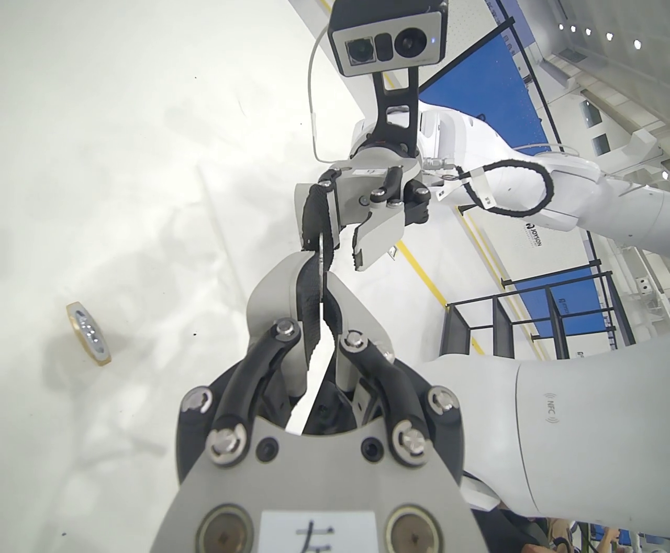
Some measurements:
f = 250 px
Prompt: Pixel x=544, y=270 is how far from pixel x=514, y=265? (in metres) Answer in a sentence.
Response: As the crow flies, pixel x=514, y=265 to pixel x=544, y=270 is 0.363 m.

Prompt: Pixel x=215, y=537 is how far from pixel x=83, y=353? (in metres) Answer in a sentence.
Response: As the crow flies, pixel x=83, y=353 to pixel x=215, y=537 is 0.196 m.

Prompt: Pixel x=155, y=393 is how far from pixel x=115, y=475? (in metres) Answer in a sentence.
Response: As the crow flies, pixel x=115, y=475 to pixel x=155, y=393 is 0.060 m.

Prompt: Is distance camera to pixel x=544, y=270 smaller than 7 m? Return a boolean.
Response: true

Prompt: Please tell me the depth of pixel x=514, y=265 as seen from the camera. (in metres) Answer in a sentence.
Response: From the lens, pixel x=514, y=265 is about 3.486 m away.

